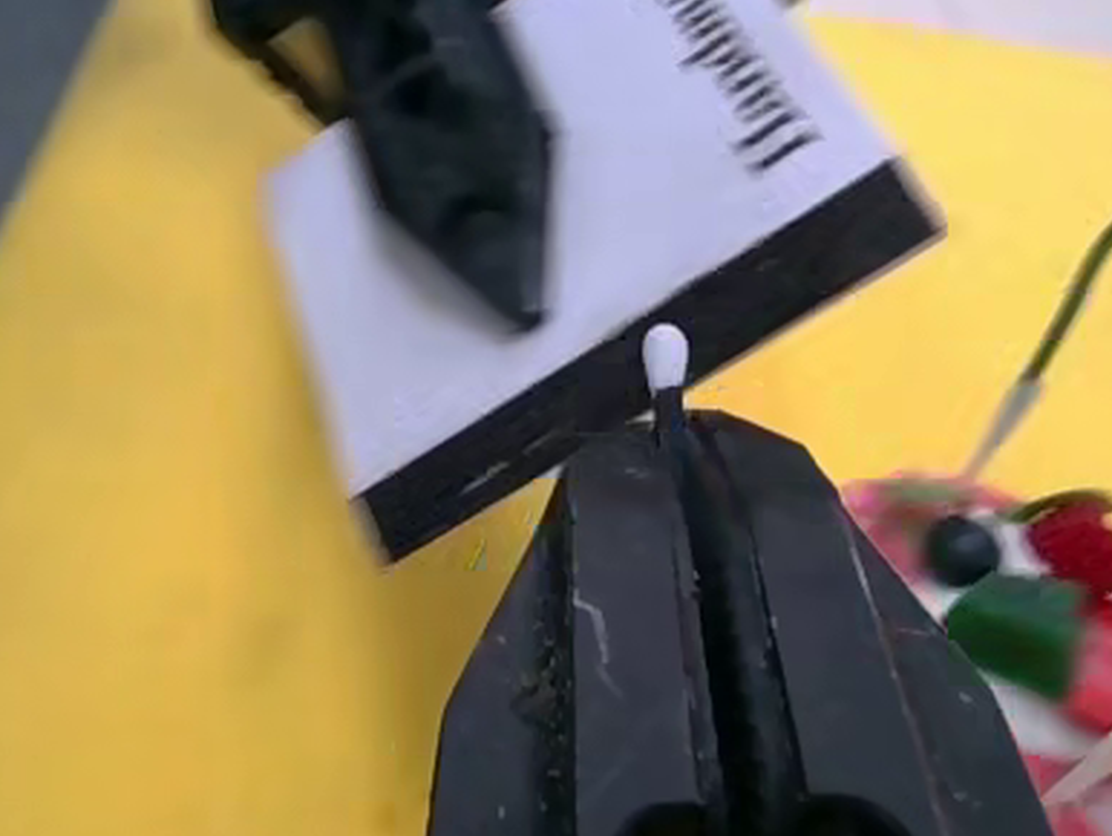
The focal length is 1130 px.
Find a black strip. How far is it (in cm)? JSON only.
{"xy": [871, 223], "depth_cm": 14.1}
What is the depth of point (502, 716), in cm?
6.5
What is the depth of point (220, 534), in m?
0.245
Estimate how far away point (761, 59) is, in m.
0.153
